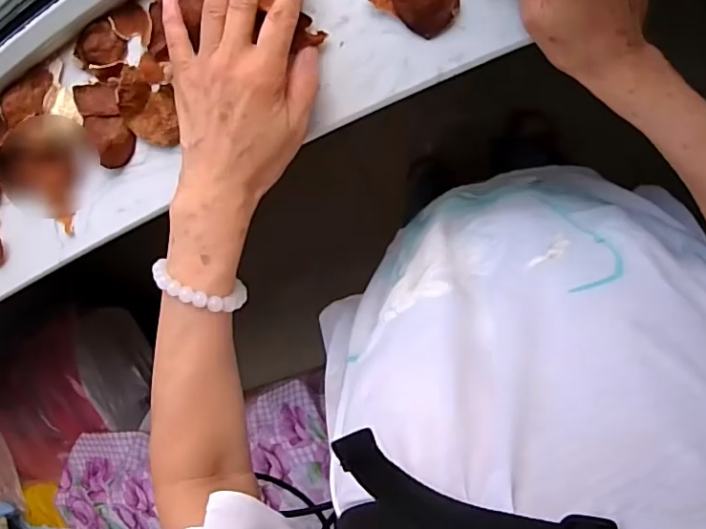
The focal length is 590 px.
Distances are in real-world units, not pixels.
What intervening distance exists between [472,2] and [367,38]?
7.3 cm

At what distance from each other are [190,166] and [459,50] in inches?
7.37

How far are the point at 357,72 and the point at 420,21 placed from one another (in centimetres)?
5.3

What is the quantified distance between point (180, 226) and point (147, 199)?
0.090 m

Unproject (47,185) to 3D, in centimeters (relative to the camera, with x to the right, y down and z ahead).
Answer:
(-25.7, -5.7, 43.9)

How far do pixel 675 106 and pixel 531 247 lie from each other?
130 millimetres

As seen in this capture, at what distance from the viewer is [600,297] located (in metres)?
0.277

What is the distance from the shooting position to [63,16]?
36.6cm

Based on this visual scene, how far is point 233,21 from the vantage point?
331mm

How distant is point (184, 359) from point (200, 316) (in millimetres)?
30

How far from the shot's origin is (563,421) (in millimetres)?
209

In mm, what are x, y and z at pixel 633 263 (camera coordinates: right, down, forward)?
(155, 2, 299)

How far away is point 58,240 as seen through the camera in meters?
0.452

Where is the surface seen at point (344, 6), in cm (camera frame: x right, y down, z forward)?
(-0.9, -17.0, 36.3)

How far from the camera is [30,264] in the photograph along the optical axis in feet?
1.523

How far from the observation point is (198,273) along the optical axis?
354 mm

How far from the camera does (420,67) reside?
362 mm

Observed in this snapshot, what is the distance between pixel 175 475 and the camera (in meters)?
0.356
